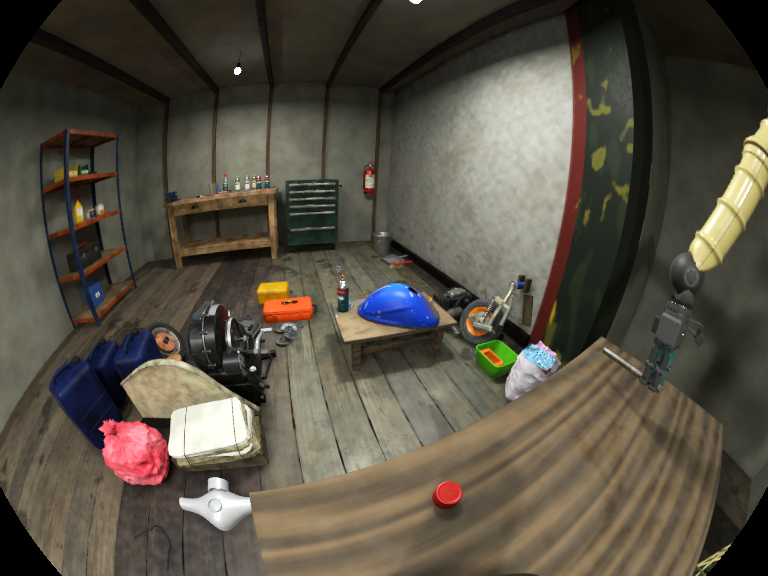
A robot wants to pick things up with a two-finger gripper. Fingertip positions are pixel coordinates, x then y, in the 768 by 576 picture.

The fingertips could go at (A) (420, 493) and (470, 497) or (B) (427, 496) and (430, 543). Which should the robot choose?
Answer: A

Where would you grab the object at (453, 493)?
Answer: [[428, 487], [464, 507]]

